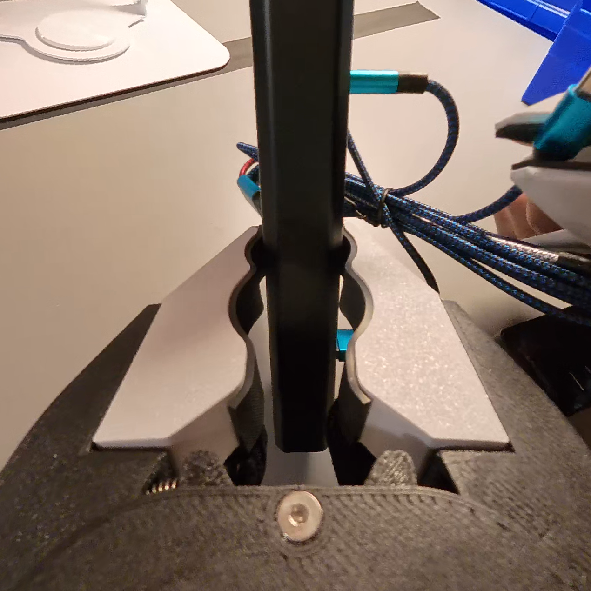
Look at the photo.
### How far into the scene is the surface at (291, 13), counting from the camera?
A. 16.1 in
B. 5.3 in
C. 9.3 in
D. 3.1 in
D

### I need to know which is nearer the camera, the surface at (493, 71) or the surface at (278, 382).
A. the surface at (493, 71)
B. the surface at (278, 382)
B

### Depth estimate for the surface at (117, 298), please.
A. 8.1 in
B. 4.1 in
C. 5.7 in
A

### How much farther from the camera is the surface at (110, 104) than the surface at (529, 345)?
A. 6.4 in
B. 3.1 in
C. 13.0 in
B

### Tell me how far it is between the surface at (493, 71) and the surface at (291, 13).
A. 18.6 in
B. 35.4 in
C. 67.4 in
D. 9.7 in
A

### Range to the surface at (548, 437)?
A. 4.0 in
B. 1.7 in
C. 2.6 in
D. 6.2 in
C

### How far apart are the surface at (548, 437) and the surface at (117, 298) in real space, point to point?
A. 30.0 in
B. 4.0 in
C. 15.3 in
D. 7.8 in
D

### How much distance lies between the surface at (110, 104) and the surface at (529, 345), point to point?
A. 13.1 in
B. 24.5 in
A

